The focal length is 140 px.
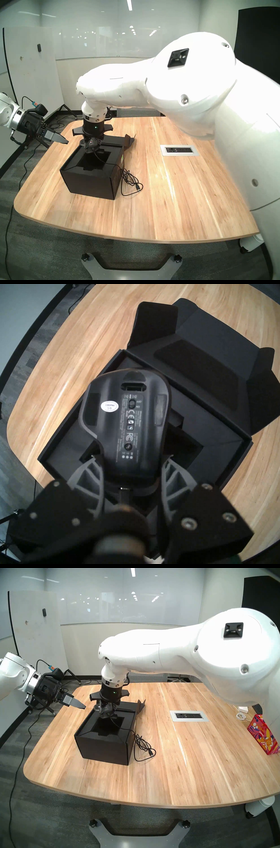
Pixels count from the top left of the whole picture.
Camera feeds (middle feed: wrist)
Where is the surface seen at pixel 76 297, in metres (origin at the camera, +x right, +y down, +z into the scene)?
(-0.731, -1.481, 1.274)

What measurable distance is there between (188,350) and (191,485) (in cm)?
27.4

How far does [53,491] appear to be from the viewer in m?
0.06

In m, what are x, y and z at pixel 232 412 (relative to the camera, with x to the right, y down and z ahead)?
(0.130, -0.016, 0.185)

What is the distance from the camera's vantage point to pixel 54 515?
0.05 meters

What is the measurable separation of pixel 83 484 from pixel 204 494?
7.0 cm

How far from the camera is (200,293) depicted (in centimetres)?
36.1

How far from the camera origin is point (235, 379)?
26.6 centimetres

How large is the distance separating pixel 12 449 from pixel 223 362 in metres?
0.65

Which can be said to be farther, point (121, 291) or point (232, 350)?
point (121, 291)

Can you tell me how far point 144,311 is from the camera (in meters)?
0.17

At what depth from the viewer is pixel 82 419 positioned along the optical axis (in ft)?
0.37

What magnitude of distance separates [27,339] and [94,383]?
6.091 feet

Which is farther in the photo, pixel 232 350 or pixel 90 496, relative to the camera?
pixel 232 350

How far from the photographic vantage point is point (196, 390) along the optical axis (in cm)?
18.5

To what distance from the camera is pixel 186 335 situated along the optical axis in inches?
12.94

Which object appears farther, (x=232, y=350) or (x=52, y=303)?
(x=52, y=303)
